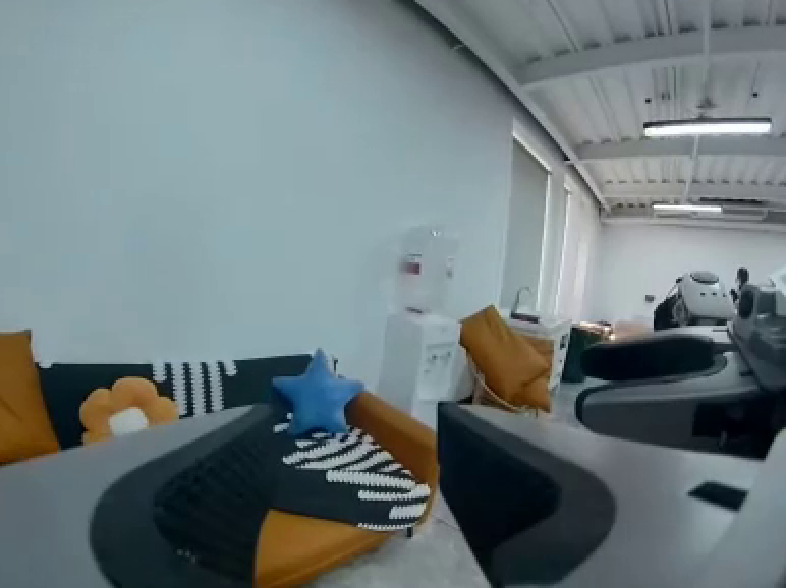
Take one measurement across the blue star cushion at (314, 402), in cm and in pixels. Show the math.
Real size: about 29.4 cm
Endpoints: (290, 418), (352, 378)
Size in pixels = sqrt((352 - 290)^2 + (418 - 378)^2) = 74 px
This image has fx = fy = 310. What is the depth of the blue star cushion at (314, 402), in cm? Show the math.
Depth = focal length * real size / size in pixels = 310 * 29.4 / 74 = 123.2 cm
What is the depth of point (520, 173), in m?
2.845
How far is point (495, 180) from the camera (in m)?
2.420
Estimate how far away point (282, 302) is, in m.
1.289
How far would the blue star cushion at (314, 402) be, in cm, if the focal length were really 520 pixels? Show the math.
Depth = focal length * real size / size in pixels = 520 * 29.4 / 74 = 206.6 cm
